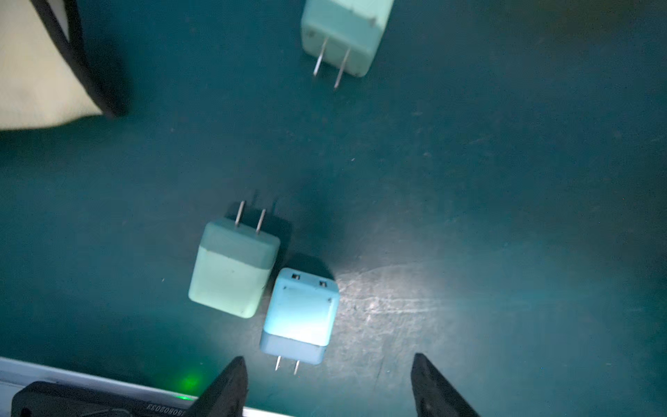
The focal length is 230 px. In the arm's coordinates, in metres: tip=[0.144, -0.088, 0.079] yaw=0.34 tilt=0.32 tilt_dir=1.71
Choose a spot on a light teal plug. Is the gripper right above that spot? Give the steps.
Light teal plug: at (344, 26)
Going straight down, the gripper lands at: (325, 296)
Offset right in the picture ≈ 0.011 m
Offset up in the picture ≈ 0.136 m
Picture right, in the arm's axes = (cos(yaw), sin(yaw)) = (cos(0.34), sin(0.34)) = (0.943, 0.333)
Picture up, in the arm's axes = (-sin(yaw), cos(yaw)) = (-0.333, 0.943)
Move = offset right × picture right + offset up × picture up = 0.011 × (0.943, 0.333) + 0.136 × (-0.333, 0.943) = (-0.035, 0.132) m
Goal = tip + move = (0.144, -0.088) + (-0.035, 0.132) = (0.109, 0.044) m
Distance to move = √((-0.035)² + 0.132²) = 0.137 m
Lined up (within 0.02 m)? 0.137 ≥ 0.02, so no
